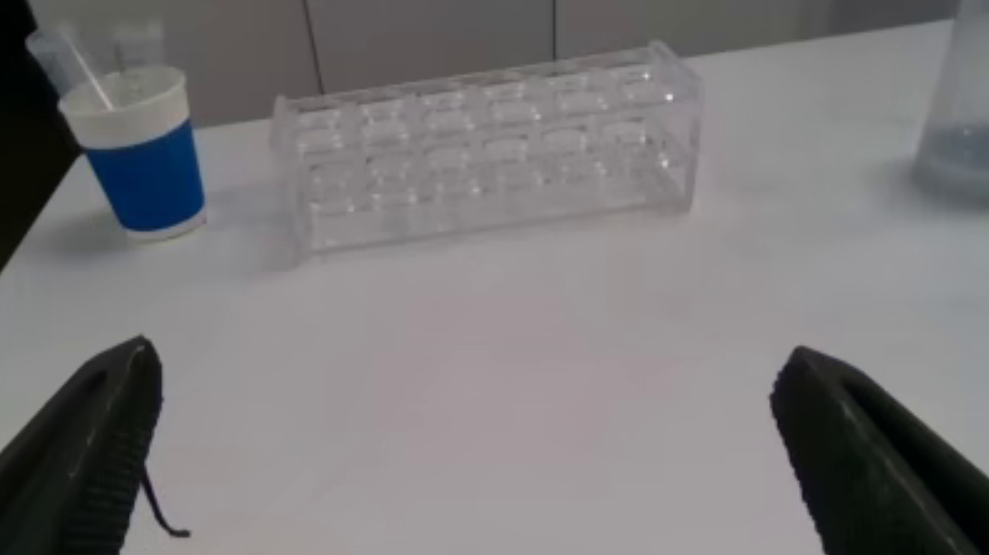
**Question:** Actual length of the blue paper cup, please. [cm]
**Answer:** Probably 10.1 centimetres.

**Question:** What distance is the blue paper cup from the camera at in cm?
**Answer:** I'd say 48.1 centimetres.

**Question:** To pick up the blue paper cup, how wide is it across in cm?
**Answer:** I'd put it at 6.3 centimetres.

